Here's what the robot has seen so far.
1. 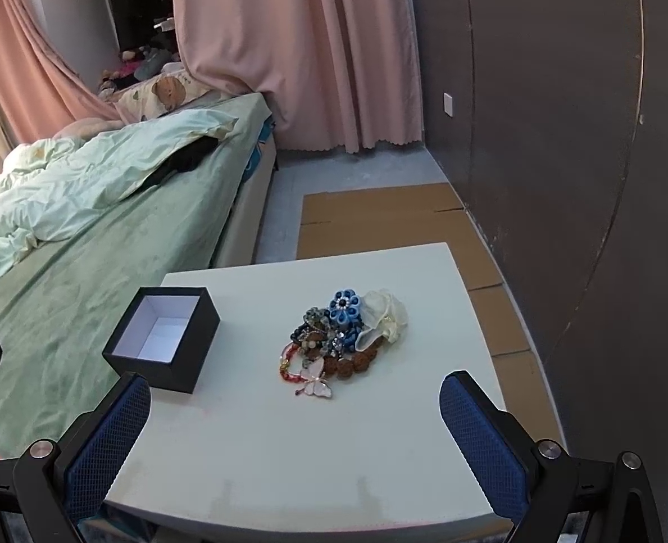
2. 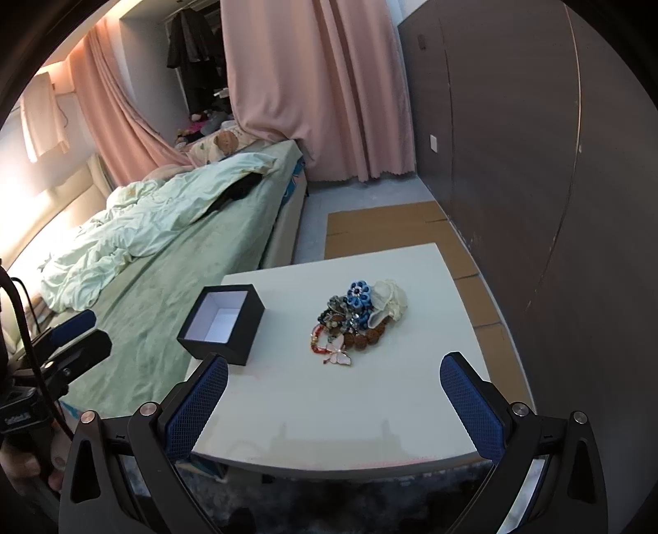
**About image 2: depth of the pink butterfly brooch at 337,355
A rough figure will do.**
approximately 1 ft

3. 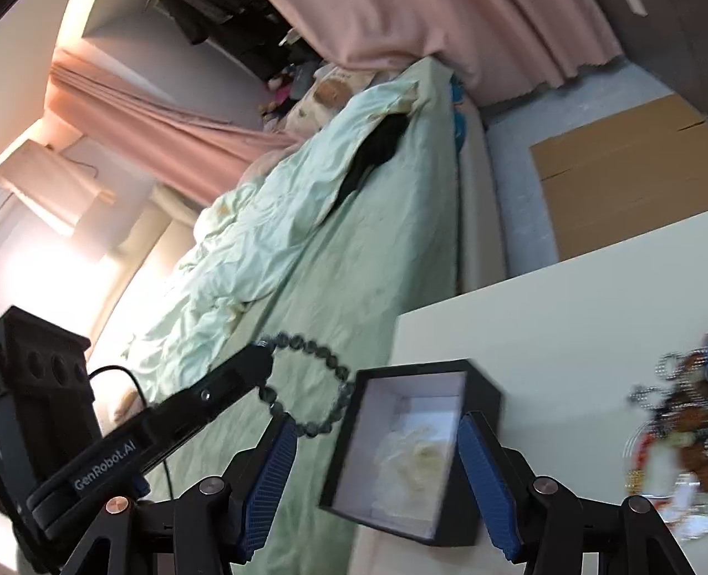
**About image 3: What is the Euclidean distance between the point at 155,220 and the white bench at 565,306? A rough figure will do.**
approximately 8 ft

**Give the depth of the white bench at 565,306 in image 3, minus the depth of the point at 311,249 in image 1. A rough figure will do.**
-3 ft

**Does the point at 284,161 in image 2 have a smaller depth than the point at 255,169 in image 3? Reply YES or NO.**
YES

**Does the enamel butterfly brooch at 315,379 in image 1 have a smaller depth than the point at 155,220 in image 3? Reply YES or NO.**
YES

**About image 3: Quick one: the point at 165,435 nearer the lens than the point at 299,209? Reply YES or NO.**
YES

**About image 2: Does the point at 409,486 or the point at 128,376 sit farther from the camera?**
the point at 409,486

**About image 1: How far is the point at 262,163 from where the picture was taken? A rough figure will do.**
approximately 4 ft

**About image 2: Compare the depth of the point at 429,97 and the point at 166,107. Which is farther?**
the point at 166,107

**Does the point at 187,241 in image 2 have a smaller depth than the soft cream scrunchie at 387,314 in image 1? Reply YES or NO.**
NO

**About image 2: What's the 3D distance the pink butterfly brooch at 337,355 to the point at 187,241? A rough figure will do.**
approximately 2 ft

